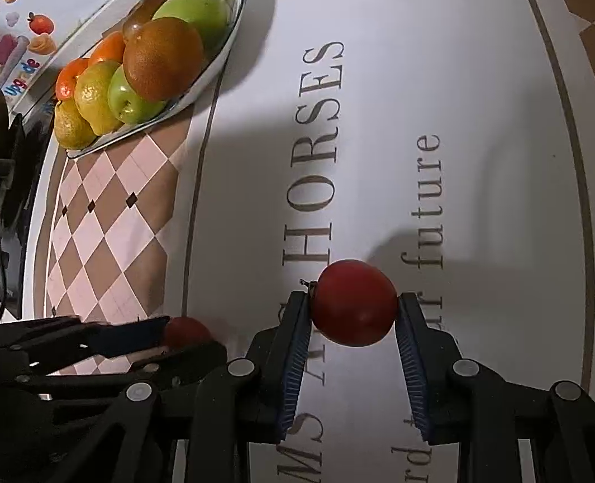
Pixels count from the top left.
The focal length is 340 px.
direct distance the point at (147, 16)–the point at (248, 158) (centimeters)	16.6
the point at (224, 66) range from camera (centimeters)	23.8
the point at (69, 248) or the point at (147, 16) nearer camera	point at (147, 16)
farther of the point at (258, 143) and the point at (91, 157)	point at (91, 157)
